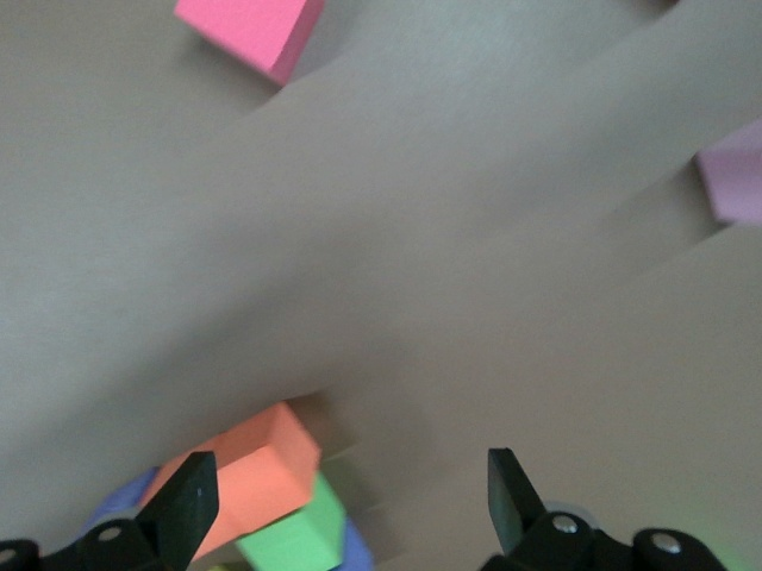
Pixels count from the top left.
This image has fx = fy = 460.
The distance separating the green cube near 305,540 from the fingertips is 9 in.
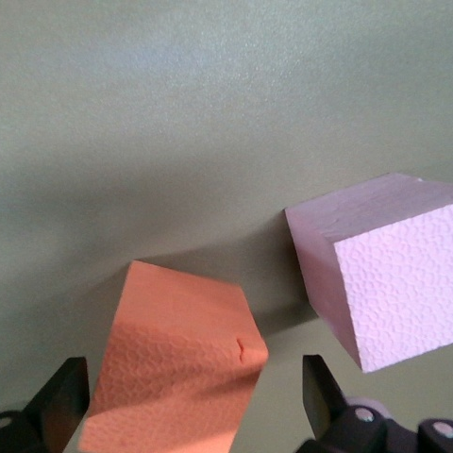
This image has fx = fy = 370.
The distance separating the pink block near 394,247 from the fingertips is 4 in.
